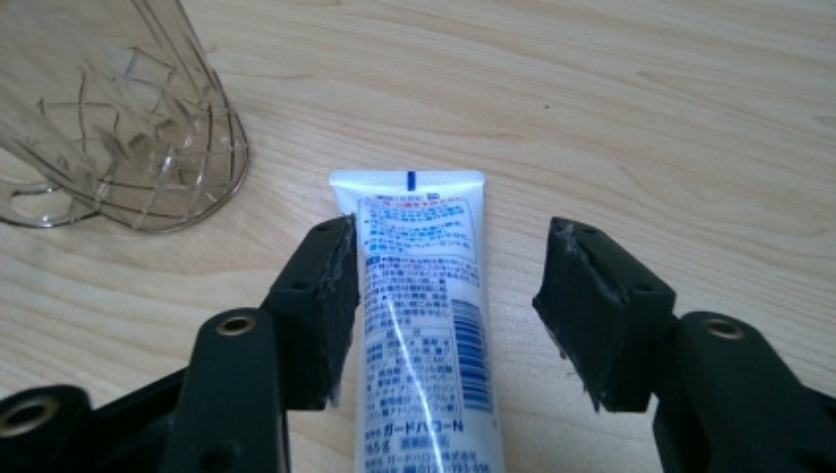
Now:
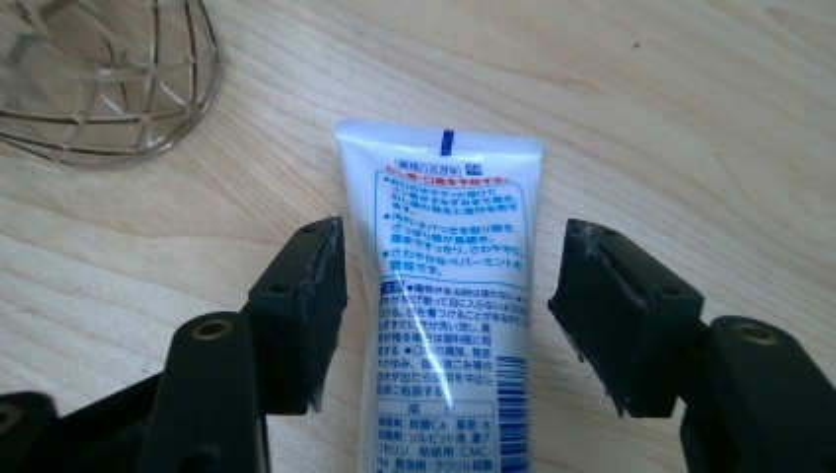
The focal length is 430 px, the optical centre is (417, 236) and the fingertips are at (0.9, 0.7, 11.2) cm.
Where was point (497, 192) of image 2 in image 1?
[449, 205]
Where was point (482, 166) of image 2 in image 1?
[439, 194]
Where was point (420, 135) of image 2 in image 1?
[391, 176]
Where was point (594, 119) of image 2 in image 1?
[522, 156]
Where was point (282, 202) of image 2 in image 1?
[295, 239]
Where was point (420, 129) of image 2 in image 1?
[391, 172]
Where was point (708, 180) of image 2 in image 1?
[618, 185]
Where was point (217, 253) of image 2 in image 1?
[247, 280]
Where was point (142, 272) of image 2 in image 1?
[191, 300]
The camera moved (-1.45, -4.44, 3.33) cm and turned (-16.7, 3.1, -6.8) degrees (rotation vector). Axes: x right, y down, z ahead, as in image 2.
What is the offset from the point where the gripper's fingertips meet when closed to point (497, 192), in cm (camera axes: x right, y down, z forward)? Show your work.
Same point in image 1: (449, 205)
Lens distortion: small
Corrected for the turn = (449, 205) rotated by (16.7, -3.1, 6.8) degrees = (438, 76)
Parallax in y = 76 - 192 = -116 px
Pixels from centre = 76 - 236 = -160 px
Depth = (focal length × move down - pixels from centre × move ahead) / parallax = (430 × (-4.44) - (-160) × 3.33) / (-116) = (-1909.2 - (-532.8)) / (-116) = -1376.4 / (-116) = 11.9 cm
Right of the camera = (x - centre x) × depth / focal length = (497 - 417) × 11.9 / 430 = 2.2 cm
Down from the camera = (y - centre y) × depth / focal length = (192 - 236) × 11.9 / 430 = -1.2 cm
From the fingertips = (right, down, depth) - fingertips = (2.2, -1.2, 11.9) - (0.9, 0.7, 11.2) = (1.3, -1.9, 0.7) cm
Between the fingers? maybe
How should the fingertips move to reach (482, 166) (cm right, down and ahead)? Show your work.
Same point in image 1: (439, 194)
Lens distortion: small
Corrected for the turn = (439, 194) rotated by (16.7, -3.1, 6.8) degrees = (429, 62)
Parallax in y = 62 - 166 = -104 px
Pixels from centre = 62 - 236 = -174 px
Depth = (focal length × move down - pixels from centre × move ahead) / parallax = (430 × (-4.44) - (-174) × 3.33) / (-104) = (-1909.2 - (-579.42)) / (-104) = -1329.78 / (-104) = 12.8 cm
Right of the camera = (x - centre x) × depth / focal length = (482 - 417) × 12.8 / 430 = 1.9 cm
Down from the camera = (y - centre y) × depth / focal length = (166 - 236) × 12.8 / 430 = -2.1 cm
From the fingertips = (right, down, depth) - fingertips = (1.9, -2.1, 12.8) - (0.9, 0.7, 11.2) = (1.0, -2.8, 1.6) cm
Between the fingers? no
